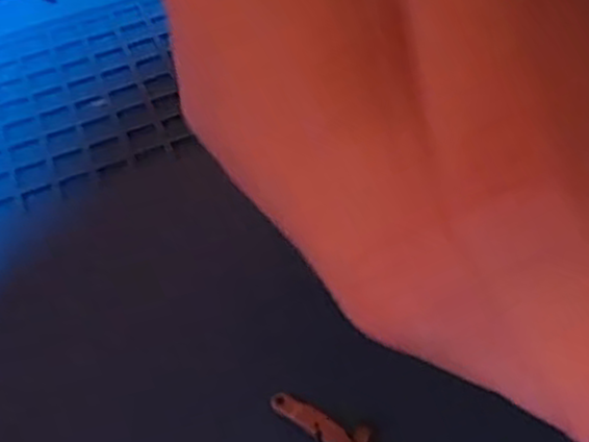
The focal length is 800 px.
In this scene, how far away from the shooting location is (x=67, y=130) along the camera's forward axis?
187 millimetres

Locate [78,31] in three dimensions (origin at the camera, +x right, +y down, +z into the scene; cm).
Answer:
(-5.4, -4.8, 21.3)

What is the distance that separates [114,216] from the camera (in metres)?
0.170

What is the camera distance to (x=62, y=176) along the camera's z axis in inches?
6.98

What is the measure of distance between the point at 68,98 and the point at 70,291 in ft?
0.176

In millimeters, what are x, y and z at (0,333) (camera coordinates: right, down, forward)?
(-55, 21, 158)

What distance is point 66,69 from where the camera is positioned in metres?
0.202

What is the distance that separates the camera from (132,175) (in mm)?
176

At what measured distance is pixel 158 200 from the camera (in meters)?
0.171

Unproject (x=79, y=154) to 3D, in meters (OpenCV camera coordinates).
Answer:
(-0.046, -0.014, 0.181)

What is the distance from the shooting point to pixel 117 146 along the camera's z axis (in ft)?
0.599

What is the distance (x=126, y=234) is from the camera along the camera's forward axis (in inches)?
6.61

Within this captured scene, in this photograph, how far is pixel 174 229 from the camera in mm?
166
